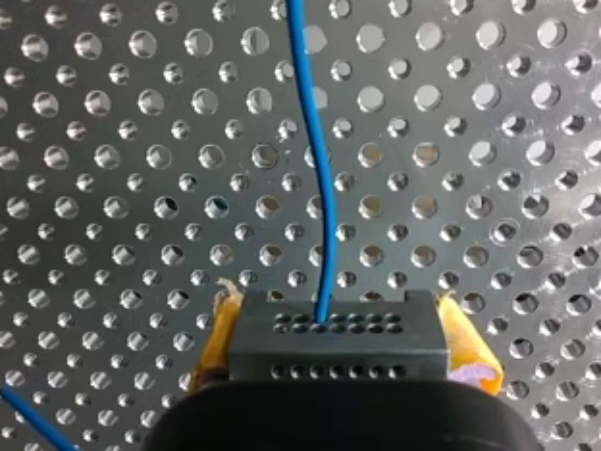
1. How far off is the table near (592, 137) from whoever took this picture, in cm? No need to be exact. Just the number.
20
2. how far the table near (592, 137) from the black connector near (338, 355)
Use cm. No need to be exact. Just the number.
15
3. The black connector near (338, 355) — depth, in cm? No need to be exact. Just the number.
11
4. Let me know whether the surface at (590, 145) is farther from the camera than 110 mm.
yes
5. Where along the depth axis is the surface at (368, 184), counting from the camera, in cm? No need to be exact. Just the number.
22
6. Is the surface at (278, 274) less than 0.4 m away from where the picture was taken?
yes
